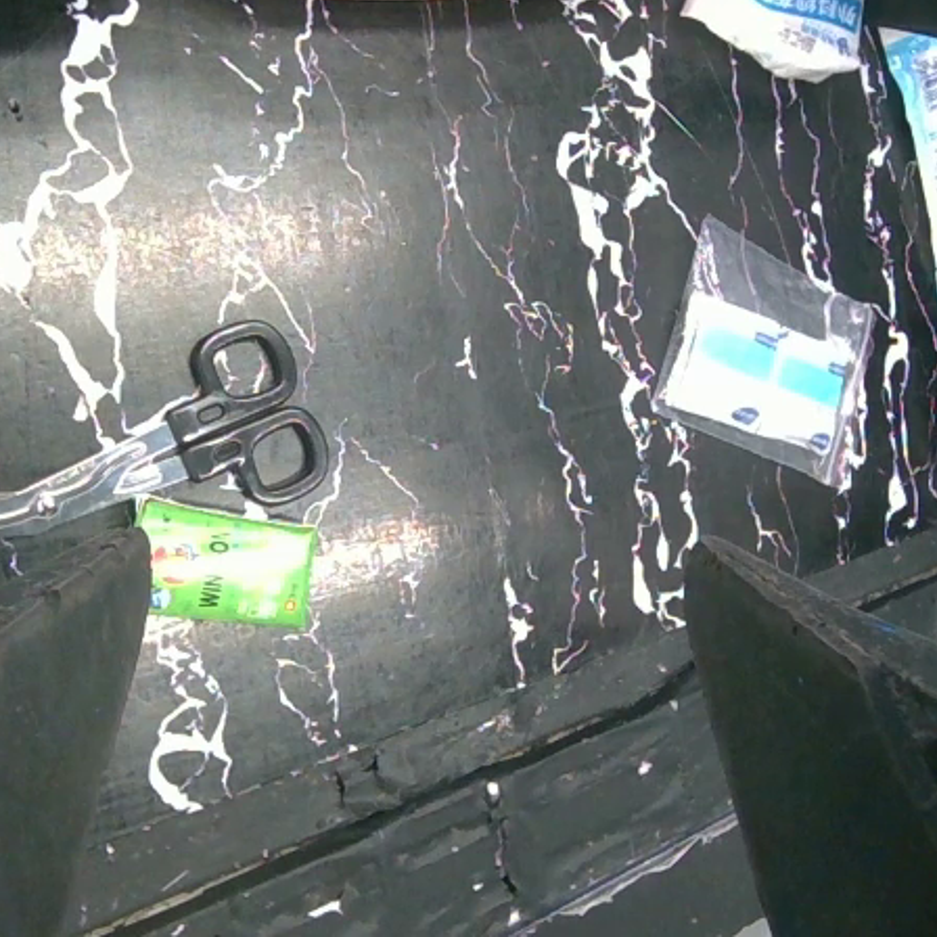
Compared with the scissors, the jaws are further to the right in the image.
The translation of the scissors at <166, 446> that puts it where the small green packet at <229, 563> is, in camera coordinates, is 2cm to the right, 4cm down and 1cm back.
